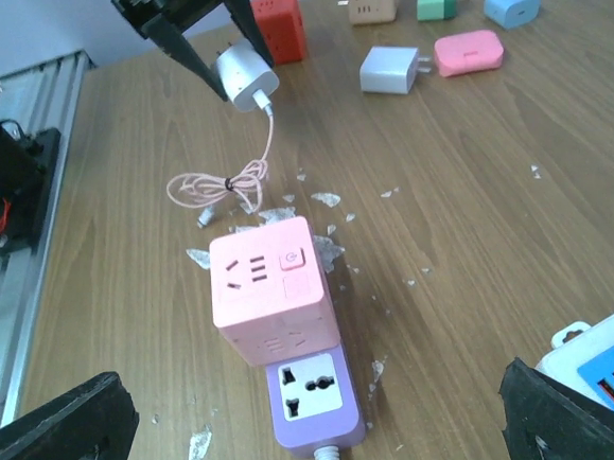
The separation between the fingertips and the socket at column 312, row 397 measures 15 cm.
In its own frame, the gripper should go toward the white plug at column 246, row 75 by 6 cm left and 5 cm up.
The left/right displacement of the pink plug at column 273, row 305 relative to the tool tip is 2 cm left.
In the gripper's forward direction, the gap from the tips to the white plug at column 246, row 75 measures 30 cm.
